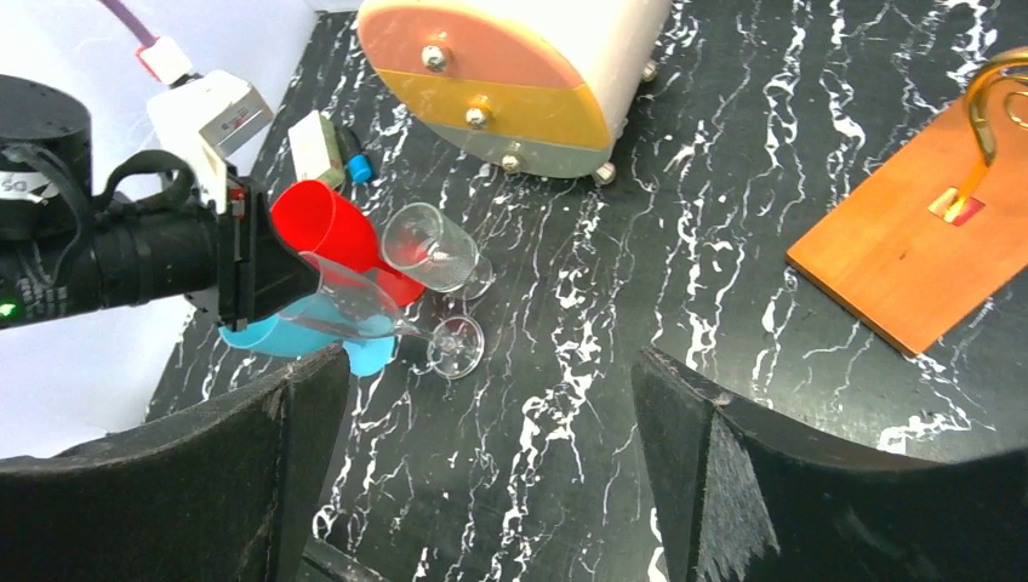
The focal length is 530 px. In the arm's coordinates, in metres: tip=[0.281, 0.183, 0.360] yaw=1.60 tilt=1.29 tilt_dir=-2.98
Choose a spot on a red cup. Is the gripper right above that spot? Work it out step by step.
Red cup: at (344, 239)
Going straight down, the gripper lands at: (679, 456)
Gap right in the image ≈ -0.250 m
Gap up in the image ≈ 0.191 m
Image right, in the arm's axes = (cos(yaw), sin(yaw)) = (cos(1.60), sin(1.60)) = (-0.029, 1.000)
Image up, in the arm's axes = (-sin(yaw), cos(yaw)) = (-1.000, -0.029)
Move = gap right × image right + gap up × image up = -0.250 × (-0.029, 1.000) + 0.191 × (-1.000, -0.029) = (-0.184, -0.256) m
Goal = tip + move = (0.281, 0.183) + (-0.184, -0.256) = (0.097, -0.073) m
Length of the move = √((-0.184)² + (-0.256)²) = 0.315 m
Lined up (within 0.02 m)? 0.315 ≥ 0.02, so no
